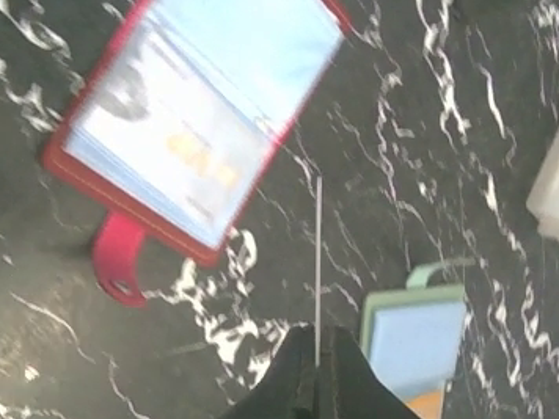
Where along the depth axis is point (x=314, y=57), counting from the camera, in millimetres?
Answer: Depth: 368 millimetres.
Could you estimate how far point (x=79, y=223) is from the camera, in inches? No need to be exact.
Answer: 12 inches or so.
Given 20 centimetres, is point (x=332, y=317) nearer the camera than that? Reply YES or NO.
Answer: NO.
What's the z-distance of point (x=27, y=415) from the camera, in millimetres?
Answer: The camera is 311 millimetres from point (x=27, y=415).
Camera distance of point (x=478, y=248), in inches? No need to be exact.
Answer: Around 20 inches.
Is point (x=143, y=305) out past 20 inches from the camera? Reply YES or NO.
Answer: NO.
